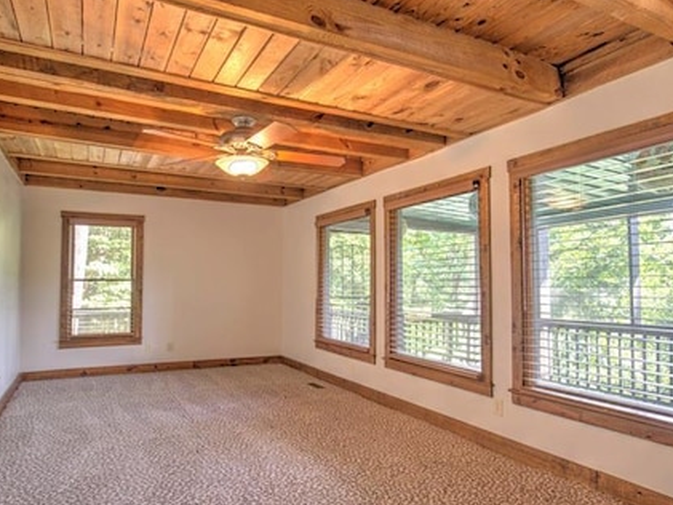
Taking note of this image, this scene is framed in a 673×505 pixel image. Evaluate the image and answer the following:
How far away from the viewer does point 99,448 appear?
347 cm

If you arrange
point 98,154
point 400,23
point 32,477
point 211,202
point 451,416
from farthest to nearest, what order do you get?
point 211,202 → point 98,154 → point 451,416 → point 32,477 → point 400,23

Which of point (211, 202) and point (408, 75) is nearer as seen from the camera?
point (408, 75)

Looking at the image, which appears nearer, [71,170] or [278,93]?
[278,93]

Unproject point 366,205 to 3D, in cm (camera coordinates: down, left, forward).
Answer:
(-51, -32, 531)

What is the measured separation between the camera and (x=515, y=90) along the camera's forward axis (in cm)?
296

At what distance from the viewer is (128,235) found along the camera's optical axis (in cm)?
639

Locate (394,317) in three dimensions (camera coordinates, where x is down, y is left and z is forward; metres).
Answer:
(0.64, -0.56, 4.84)

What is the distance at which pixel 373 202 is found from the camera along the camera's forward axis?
5.22 m

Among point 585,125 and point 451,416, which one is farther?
point 451,416

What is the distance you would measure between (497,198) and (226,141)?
2.05m

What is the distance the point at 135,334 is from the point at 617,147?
5734 mm

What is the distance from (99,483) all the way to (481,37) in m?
3.38

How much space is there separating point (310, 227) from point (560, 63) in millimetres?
3939

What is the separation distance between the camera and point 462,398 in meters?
3.92

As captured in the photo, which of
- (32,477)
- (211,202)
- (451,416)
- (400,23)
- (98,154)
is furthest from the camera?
(211,202)

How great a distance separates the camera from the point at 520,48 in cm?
291

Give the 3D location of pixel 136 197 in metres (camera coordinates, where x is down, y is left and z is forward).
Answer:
(-0.72, 2.62, 6.38)

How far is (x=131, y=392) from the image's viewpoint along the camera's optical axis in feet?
17.1

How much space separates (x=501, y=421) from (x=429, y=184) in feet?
6.72

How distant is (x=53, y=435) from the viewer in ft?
12.2

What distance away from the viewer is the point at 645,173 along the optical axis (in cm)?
279

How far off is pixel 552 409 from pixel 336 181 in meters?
3.47
